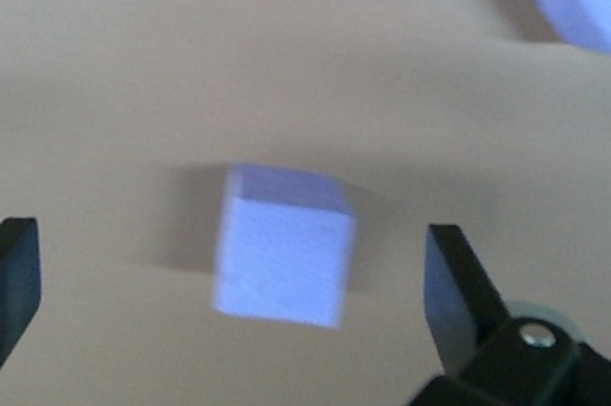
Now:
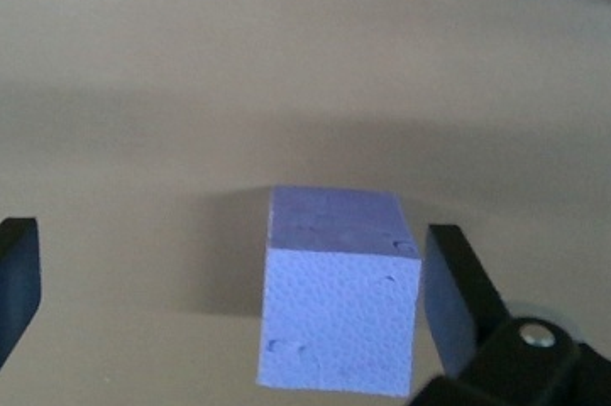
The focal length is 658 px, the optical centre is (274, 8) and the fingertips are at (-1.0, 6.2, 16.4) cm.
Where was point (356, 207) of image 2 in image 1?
[303, 182]
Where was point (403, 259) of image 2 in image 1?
[340, 215]
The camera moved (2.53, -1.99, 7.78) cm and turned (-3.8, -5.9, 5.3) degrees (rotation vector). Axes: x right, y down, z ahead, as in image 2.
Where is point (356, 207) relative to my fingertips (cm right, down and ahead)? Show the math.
Same point in image 1: (303, 182)
Lens distortion: small
With the camera's turn undone = (303, 182) rotated by (3.8, 5.9, -5.3) degrees = (384, 131)
Disparity in y = 131 − 207 = -76 px
Pixels from centre = 131 − 8 = 123 px
Depth = (focal length × move down − pixels from centre × move ahead) / disparity = (658 × (-1.99) − 123 × 7.78) / (-76) = (-1309.42 − 956.94) / (-76) = -2266.36 / (-76) = 29.8 cm
Right of the camera = (x − centre x) × depth / focal length = (356 − 274) × 29.8 / 658 = 3.7 cm
Down from the camera = (y − centre y) × depth / focal length = (207 − 8) × 29.8 / 658 = 9.0 cm
From the fingertips = (right, down, depth) − fingertips = (3.7, 9.0, 29.8) − (-1.0, 6.2, 16.4) = (4.7, 2.8, 13.4) cm
If I closed now, would that point be between the fingertips? no
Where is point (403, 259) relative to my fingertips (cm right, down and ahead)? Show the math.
Same point in image 1: (340, 215)
Lens distortion: small
With the camera's turn undone = (340, 215) rotated by (3.8, 5.9, -5.3) degrees = (424, 161)
Disparity in y = 161 − 259 = -98 px
Pixels from centre = 161 − 8 = 153 px
Depth = (focal length × move down − pixels from centre × move ahead) / disparity = (658 × (-1.99) − 153 × 7.78) / (-98) = (-1309.42 − 1190.34) / (-98) = -2499.76 / (-98) = 25.5 cm
Right of the camera = (x − centre x) × depth / focal length = (403 − 274) × 25.5 / 658 = 5.0 cm
Down from the camera = (y − centre y) × depth / focal length = (259 − 8) × 25.5 / 658 = 9.7 cm
From the fingertips = (right, down, depth) − fingertips = (5.0, 9.7, 25.5) − (-1.0, 6.2, 16.4) = (6.0, 3.5, 9.1) cm
If I closed now, would that point be between the fingertips? no
